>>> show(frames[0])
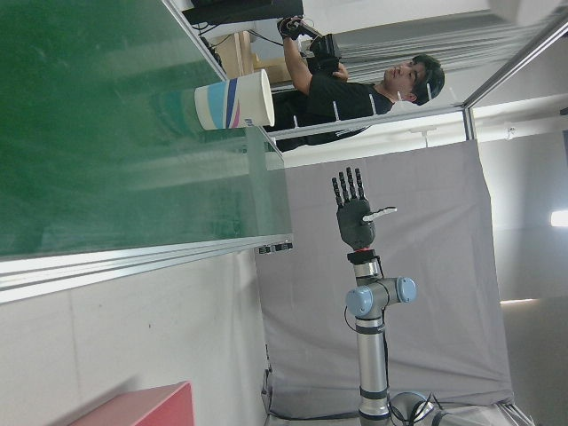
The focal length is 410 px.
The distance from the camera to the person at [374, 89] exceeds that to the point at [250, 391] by 19 inches.
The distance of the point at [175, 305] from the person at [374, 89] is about 54 inches.
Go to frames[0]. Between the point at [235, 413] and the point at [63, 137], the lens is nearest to the point at [63, 137].
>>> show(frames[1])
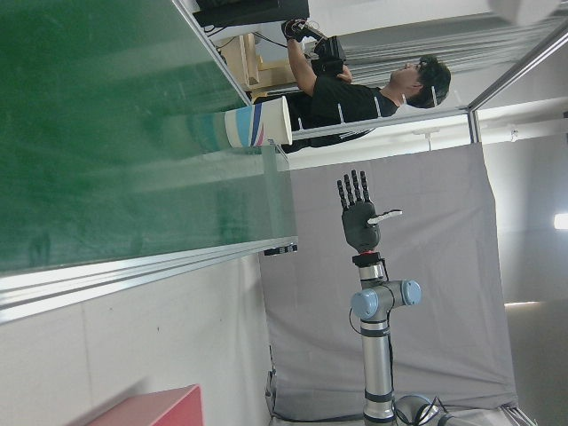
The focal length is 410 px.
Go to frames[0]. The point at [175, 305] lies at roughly 33 inches from the camera.
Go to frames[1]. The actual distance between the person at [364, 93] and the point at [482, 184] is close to 24 inches.
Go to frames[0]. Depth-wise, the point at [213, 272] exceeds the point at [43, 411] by 25 inches.
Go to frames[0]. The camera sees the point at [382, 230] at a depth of 63 inches.
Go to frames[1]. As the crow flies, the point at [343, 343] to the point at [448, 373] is 16 inches.
